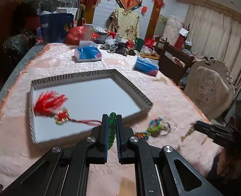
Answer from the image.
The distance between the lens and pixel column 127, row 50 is 76.9 cm.
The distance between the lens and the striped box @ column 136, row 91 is 38.2 cm.
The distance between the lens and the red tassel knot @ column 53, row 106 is 26.8 cm.
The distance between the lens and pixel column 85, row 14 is 204.9 cm.
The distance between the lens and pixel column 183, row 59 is 88.5 cm.
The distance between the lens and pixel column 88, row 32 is 67.1 cm.
